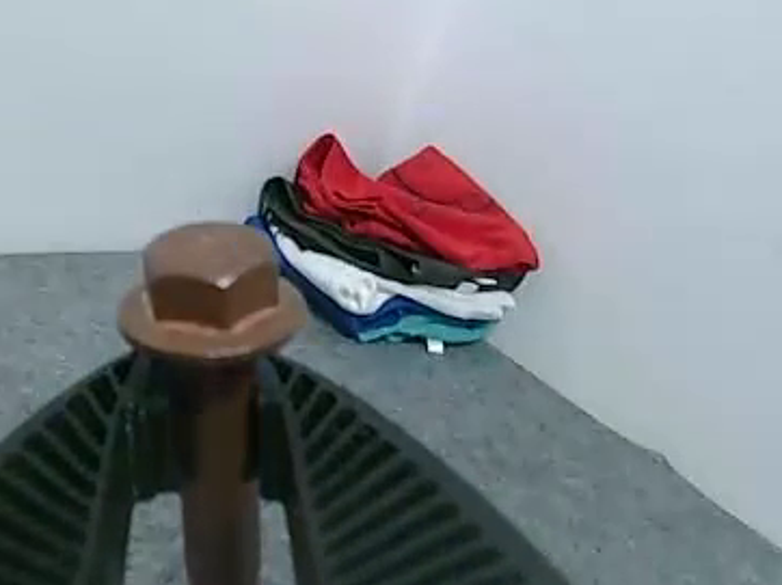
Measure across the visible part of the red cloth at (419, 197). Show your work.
True size ~ 18.5 cm
Edges: (299, 162), (524, 229)
Size in pixels = sqrt((524 - 299)**2 + (229 - 162)**2) = 235 px
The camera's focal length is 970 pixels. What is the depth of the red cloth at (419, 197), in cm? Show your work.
Distance = focal length * true size / size in pixels = 970 * 18.5 / 235 = 76.4 cm
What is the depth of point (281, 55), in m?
0.71
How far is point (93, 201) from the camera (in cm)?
65.1
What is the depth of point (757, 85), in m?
0.65
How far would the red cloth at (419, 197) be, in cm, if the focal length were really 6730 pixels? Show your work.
Distance = focal length * true size / size in pixels = 6730 * 18.5 / 235 = 529.8 cm
